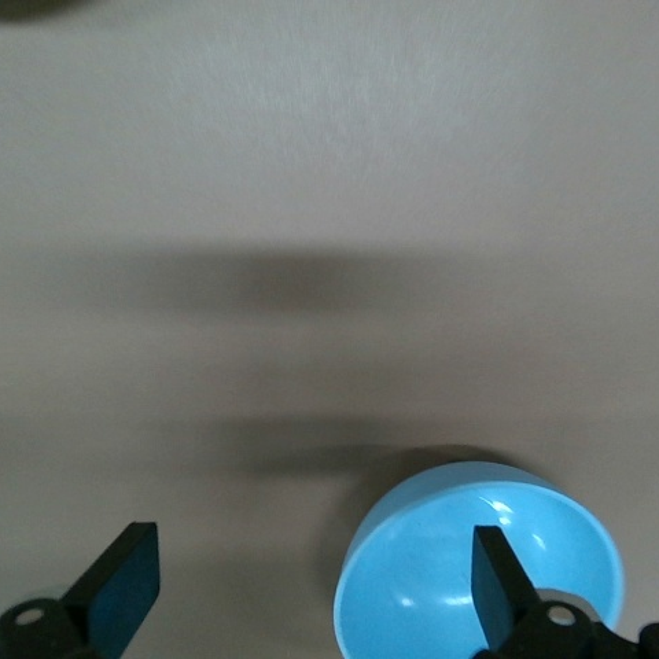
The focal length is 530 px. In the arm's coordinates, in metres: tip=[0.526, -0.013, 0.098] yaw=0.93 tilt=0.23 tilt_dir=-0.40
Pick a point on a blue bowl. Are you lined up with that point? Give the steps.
Blue bowl: pixel (404, 596)
Where the gripper would land: (318, 397)
Offset right in the image ≈ 0.043 m
Offset up in the image ≈ -0.114 m
Image right, in the arm's axes = (cos(yaw), sin(yaw)) = (cos(0.93), sin(0.93)) = (0.598, 0.802)
Image up, in the arm's axes = (-sin(yaw), cos(yaw)) = (-0.802, 0.598)
Move = offset right · image right + offset up · image up = 0.043 · (0.598, 0.802) + (-0.114) · (-0.802, 0.598) = (0.117, -0.034) m
New position = tip + move = (0.526, -0.013) + (0.117, -0.034) = (0.643, -0.047) m
Distance to move = √(0.117² + (-0.034)²) = 0.122 m
Lined up (within 0.02 m)? 0.122 ≥ 0.02, so no
